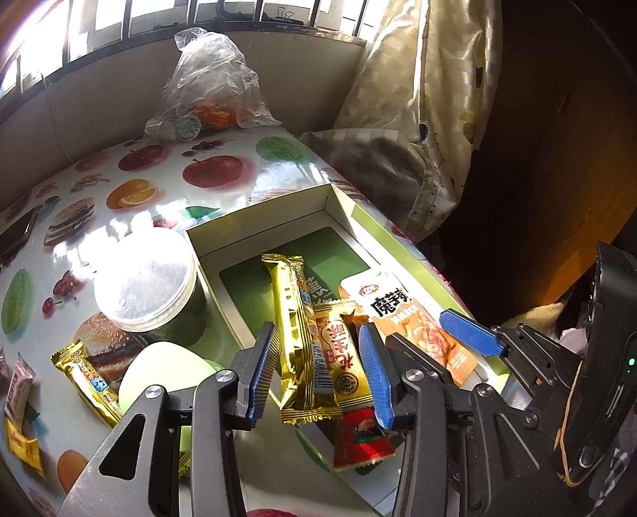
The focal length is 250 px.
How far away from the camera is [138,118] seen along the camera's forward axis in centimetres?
33.0

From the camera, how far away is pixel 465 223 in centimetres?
71.5

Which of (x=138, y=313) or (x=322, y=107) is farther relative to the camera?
(x=322, y=107)

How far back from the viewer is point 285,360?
12.8cm

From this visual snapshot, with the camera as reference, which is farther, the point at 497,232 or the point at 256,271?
the point at 497,232

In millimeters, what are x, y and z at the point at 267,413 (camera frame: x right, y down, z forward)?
(-32, 94, 136)

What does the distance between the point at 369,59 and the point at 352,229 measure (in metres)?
0.54

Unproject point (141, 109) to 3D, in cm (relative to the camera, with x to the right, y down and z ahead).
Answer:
(-35.4, -31.9, 32.1)

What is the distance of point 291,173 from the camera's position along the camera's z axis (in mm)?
298

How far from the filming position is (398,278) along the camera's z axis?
0.21 meters

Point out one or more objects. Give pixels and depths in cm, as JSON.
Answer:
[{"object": "shallow box", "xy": [255, 215], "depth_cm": 20.4}]

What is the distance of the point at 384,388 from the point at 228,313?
0.13 meters

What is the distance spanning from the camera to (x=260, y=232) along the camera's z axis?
0.730 ft

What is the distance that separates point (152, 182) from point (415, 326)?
13.25 inches

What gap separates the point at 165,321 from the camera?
11.1cm

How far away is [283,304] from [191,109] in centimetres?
36.4

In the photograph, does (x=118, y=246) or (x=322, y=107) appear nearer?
(x=118, y=246)

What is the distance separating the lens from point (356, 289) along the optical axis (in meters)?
0.19
